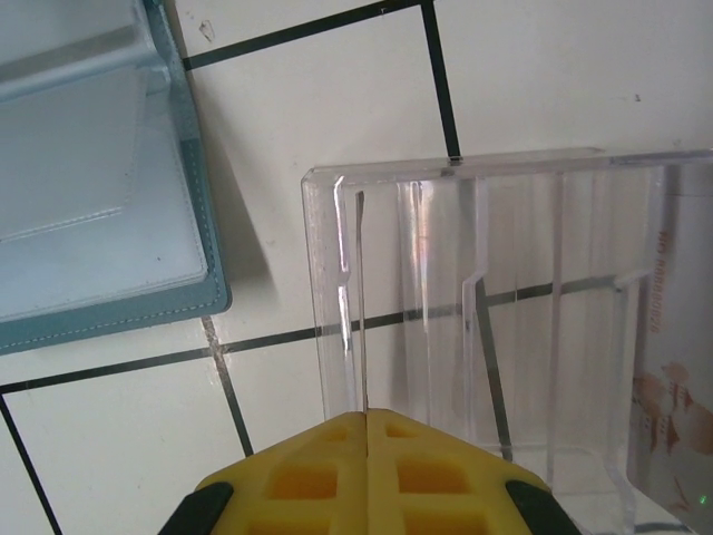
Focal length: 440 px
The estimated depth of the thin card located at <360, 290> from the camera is 156 millimetres.
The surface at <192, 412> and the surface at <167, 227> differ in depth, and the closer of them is the surface at <167, 227>.
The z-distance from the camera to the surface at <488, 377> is 159 millimetres.
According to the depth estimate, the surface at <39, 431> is 186 millimetres from the camera.
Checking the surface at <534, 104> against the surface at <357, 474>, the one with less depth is the surface at <357, 474>.
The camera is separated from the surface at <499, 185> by 143 millimetres.
